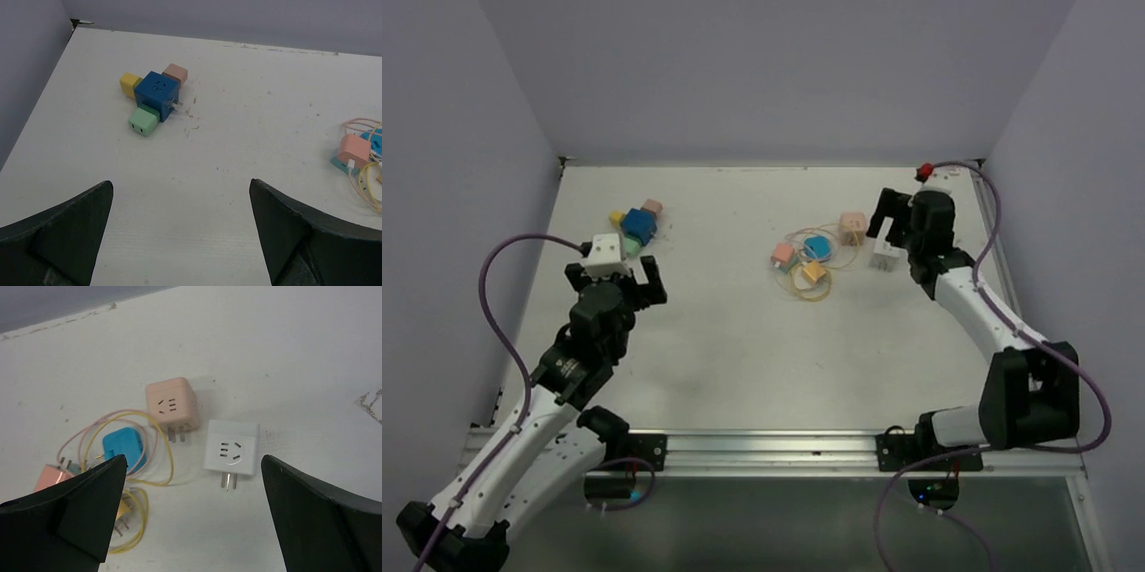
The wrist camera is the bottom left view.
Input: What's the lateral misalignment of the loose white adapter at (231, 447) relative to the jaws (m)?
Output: 0.041 meters to the right
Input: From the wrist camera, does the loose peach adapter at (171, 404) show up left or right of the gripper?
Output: Left
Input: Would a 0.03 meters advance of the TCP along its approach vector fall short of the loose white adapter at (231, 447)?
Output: Yes
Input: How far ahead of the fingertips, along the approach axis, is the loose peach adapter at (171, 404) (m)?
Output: 0.129 meters
